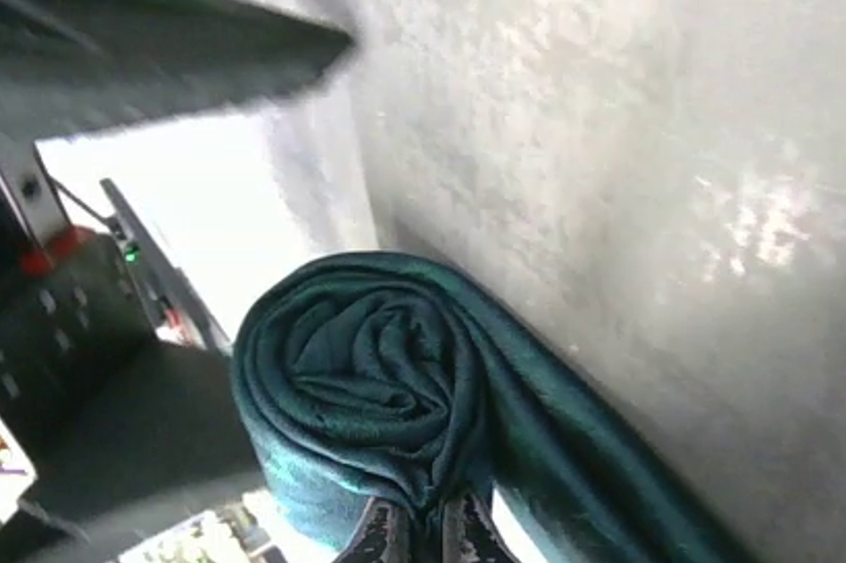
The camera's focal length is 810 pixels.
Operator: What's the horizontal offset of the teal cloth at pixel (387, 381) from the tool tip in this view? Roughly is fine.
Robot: About 8 mm to the left.
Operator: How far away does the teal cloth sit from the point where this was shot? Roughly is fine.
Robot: About 141 mm from the camera.
